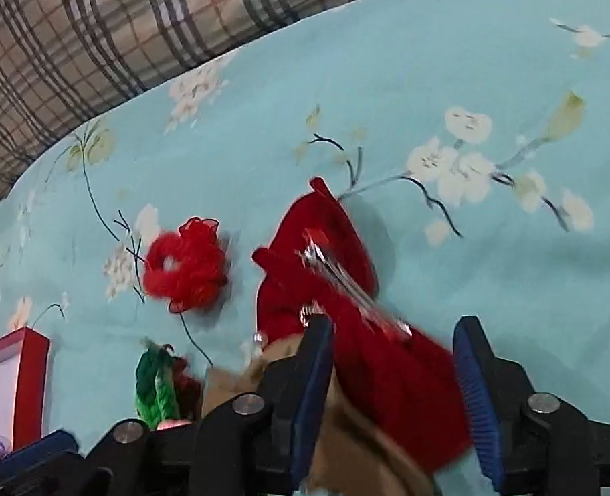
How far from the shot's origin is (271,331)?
182 mm

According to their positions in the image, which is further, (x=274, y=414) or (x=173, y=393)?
(x=173, y=393)

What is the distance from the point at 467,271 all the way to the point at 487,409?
0.240 feet

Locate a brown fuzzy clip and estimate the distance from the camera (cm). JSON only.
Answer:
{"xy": [372, 464], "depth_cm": 11.2}

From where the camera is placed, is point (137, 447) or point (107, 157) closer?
point (137, 447)

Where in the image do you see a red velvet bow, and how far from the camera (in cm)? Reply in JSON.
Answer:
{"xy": [312, 283], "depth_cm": 16.3}

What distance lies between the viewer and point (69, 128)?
403 mm

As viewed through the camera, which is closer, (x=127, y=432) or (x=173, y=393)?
(x=127, y=432)

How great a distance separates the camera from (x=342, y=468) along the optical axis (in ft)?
0.383

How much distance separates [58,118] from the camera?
0.391 meters

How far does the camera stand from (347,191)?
0.639ft

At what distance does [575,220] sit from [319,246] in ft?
0.323

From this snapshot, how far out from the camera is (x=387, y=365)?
134 mm

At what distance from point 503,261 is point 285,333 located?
0.094m

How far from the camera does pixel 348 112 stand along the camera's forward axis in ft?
0.708

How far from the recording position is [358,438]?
0.118m

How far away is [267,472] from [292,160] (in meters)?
0.180

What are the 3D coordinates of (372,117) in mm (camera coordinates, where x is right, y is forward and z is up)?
(34, 205, 67)

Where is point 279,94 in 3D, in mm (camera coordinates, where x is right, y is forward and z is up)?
(-19, 257, 99)
